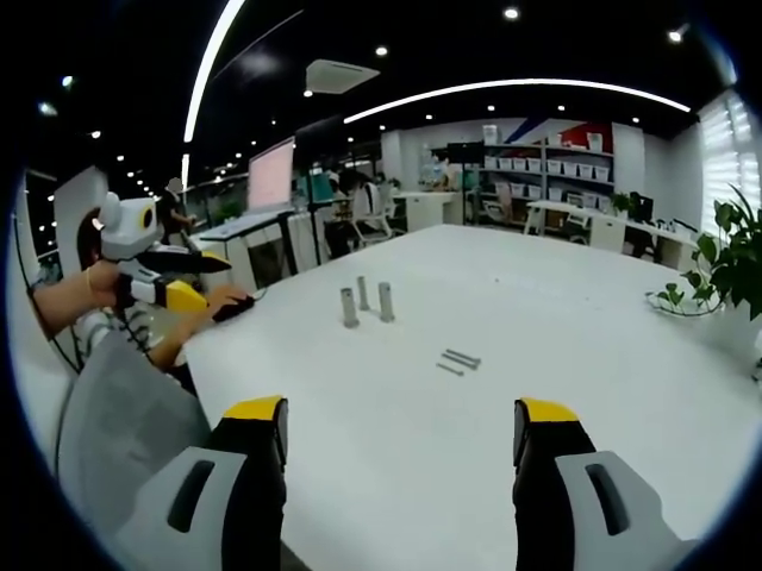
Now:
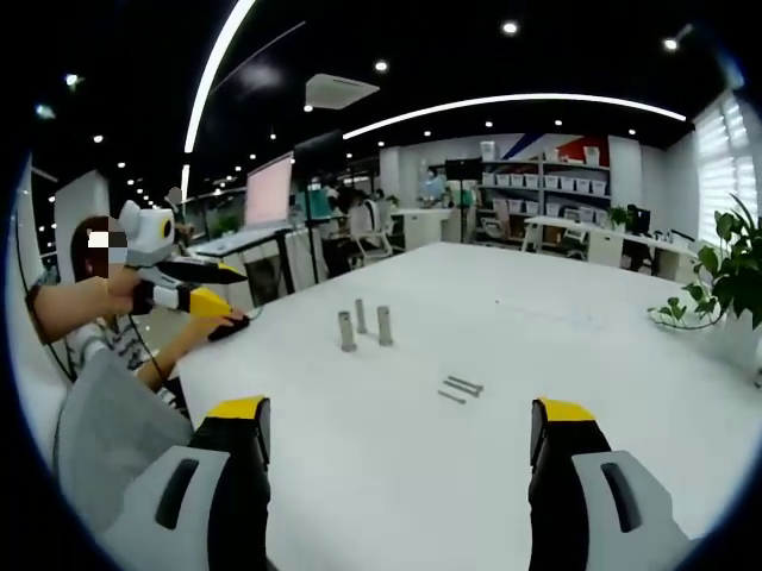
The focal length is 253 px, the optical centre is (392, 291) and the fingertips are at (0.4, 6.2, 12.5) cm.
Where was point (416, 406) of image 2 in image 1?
[415, 378]
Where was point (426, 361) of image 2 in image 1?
[426, 335]
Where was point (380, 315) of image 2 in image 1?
[381, 292]
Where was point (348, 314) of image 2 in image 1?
[350, 291]
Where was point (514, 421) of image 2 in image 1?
[510, 395]
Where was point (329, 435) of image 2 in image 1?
[332, 408]
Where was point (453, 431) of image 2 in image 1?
[450, 402]
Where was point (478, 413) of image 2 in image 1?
[474, 386]
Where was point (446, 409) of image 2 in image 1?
[444, 382]
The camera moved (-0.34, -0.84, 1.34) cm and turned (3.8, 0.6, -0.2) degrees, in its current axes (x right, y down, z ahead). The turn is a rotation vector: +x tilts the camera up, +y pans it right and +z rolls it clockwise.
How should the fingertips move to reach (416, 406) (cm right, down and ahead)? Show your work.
Same point in image 1: (415, 378)
Lens distortion: small
Without the rotation = (415, 378) rotated by (-3.8, -0.6, 0.2) degrees = (413, 397)
Shift in y = 397 - 406 = -9 px, too small to triangulate
Estimated depth ≈ 27.7 cm
Right of the camera ≈ 2.7 cm
Down from the camera ≈ 13.6 cm
Offset = (right, down, depth) - fingertips = (2.7, 13.6, 27.7) - (0.4, 6.2, 12.5) = (2.3, 7.4, 15.2) cm
Between the fingers? no
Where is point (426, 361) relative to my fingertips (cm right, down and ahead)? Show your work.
Same point in image 1: (426, 335)
Lens distortion: small
Without the rotation = (426, 335) rotated by (-3.8, -0.6, 0.2) degrees = (424, 353)
Shift in y = 353 - 361 = -8 px, too small to triangulate
Estimated depth ≈ 36.0 cm
Right of the camera ≈ 5.0 cm
Down from the camera ≈ 10.3 cm
Offset = (right, down, depth) - fingertips = (5.0, 10.3, 36.0) - (0.4, 6.2, 12.5) = (4.6, 4.1, 23.5) cm
Between the fingers? no
